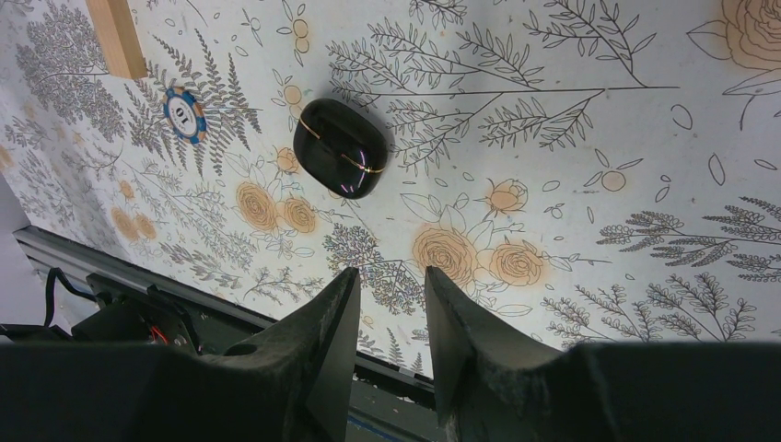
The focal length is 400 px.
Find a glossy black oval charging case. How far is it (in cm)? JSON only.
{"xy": [340, 146], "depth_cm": 20.1}
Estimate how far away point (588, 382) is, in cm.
3.2
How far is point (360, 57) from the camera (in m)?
0.199
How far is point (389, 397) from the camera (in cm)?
32.5
